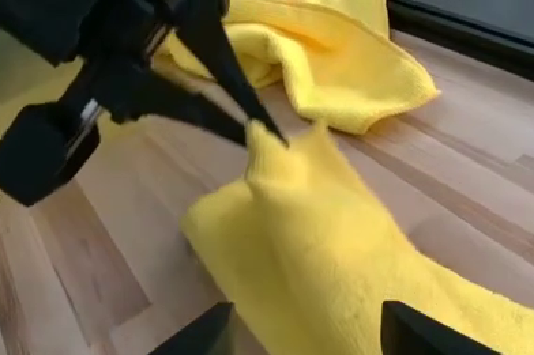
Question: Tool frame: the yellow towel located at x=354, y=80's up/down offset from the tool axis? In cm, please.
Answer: up: 5.4 cm

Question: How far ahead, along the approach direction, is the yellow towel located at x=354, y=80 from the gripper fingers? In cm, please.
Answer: 29.2 cm

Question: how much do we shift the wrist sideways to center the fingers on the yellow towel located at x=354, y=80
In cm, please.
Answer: right: 5.8 cm

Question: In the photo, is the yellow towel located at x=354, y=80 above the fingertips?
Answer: yes

